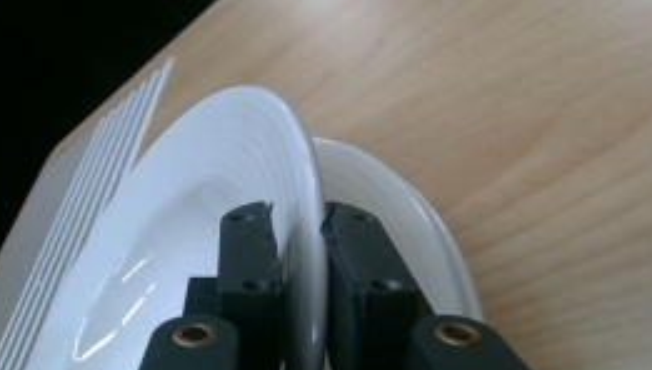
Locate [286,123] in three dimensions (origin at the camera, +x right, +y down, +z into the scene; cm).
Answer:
(-1.0, -1.4, 13.0)

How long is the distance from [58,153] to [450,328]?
0.744m

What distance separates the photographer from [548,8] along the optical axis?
0.719 ft

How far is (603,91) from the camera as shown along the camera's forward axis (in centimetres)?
18.3

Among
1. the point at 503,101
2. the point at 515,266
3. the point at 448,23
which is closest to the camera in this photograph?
the point at 515,266

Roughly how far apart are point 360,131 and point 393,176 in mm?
114

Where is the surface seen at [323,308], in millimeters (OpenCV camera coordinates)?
(-1, 20, 87)

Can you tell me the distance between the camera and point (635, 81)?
6.97 inches

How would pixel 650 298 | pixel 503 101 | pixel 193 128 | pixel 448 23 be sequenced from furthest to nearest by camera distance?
1. pixel 448 23
2. pixel 503 101
3. pixel 193 128
4. pixel 650 298

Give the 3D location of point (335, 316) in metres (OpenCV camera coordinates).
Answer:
(0.001, 0.021, 0.085)

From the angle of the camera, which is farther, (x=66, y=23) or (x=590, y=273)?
(x=66, y=23)

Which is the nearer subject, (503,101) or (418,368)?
(418,368)

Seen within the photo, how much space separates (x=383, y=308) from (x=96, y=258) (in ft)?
0.619

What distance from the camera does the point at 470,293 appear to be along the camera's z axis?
10.4cm

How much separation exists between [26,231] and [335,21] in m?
0.487

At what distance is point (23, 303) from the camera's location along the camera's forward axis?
48.0 centimetres

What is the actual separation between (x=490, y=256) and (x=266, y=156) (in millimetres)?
78

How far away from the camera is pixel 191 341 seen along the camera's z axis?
0.069 metres

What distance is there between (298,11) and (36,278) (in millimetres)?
351

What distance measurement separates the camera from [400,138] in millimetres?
233

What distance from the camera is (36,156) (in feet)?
4.459

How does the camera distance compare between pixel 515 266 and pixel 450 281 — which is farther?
pixel 515 266

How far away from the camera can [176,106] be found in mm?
456
